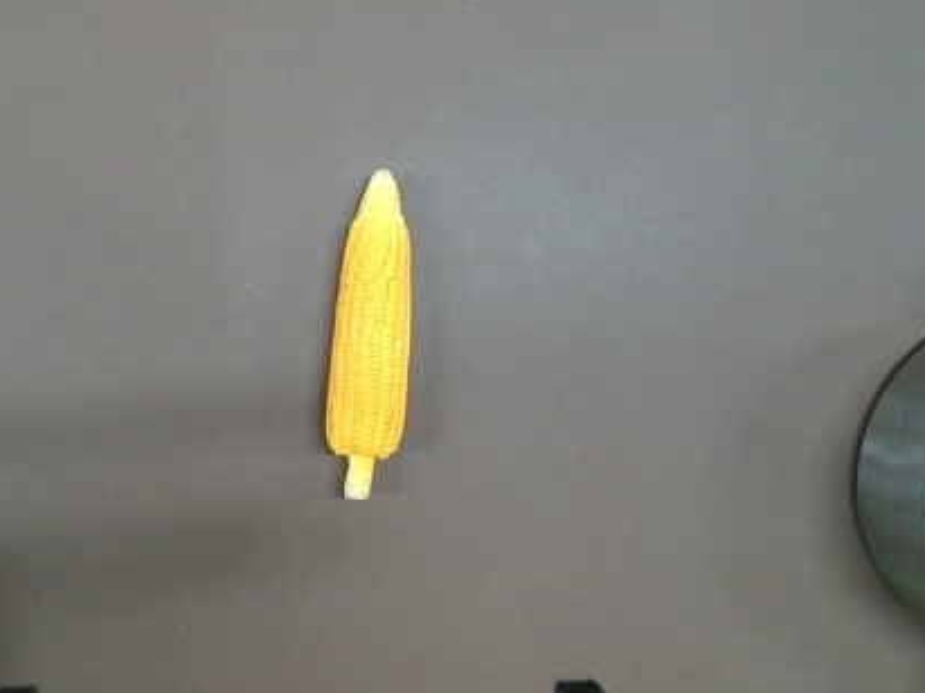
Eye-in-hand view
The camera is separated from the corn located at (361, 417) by 54.8cm.
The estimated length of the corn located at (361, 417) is 21.0cm.
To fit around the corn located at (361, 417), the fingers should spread 5.0cm.
